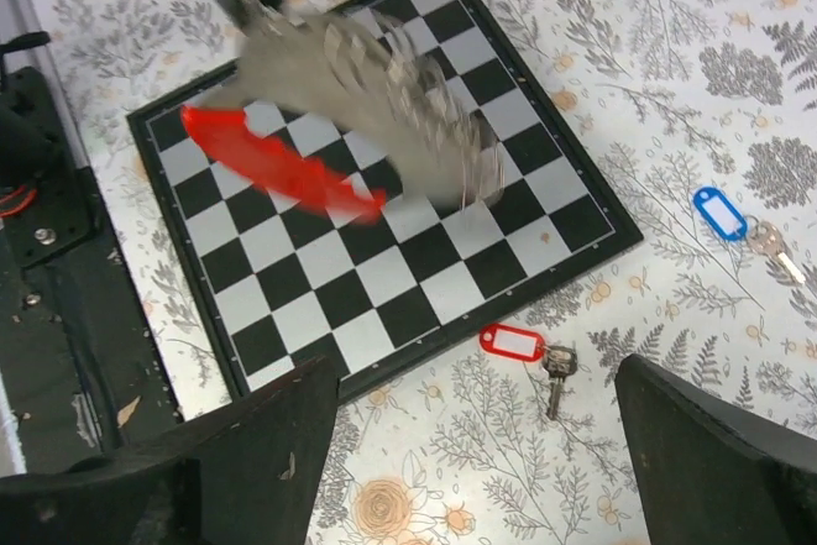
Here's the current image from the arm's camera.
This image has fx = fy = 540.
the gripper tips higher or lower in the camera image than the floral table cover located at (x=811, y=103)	Lower
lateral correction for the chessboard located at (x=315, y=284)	Left
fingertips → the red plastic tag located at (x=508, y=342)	244 mm
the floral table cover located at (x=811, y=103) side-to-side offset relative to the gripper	Right: 263 mm
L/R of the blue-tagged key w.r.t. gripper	Right
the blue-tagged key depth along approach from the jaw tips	220 mm
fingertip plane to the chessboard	183 mm
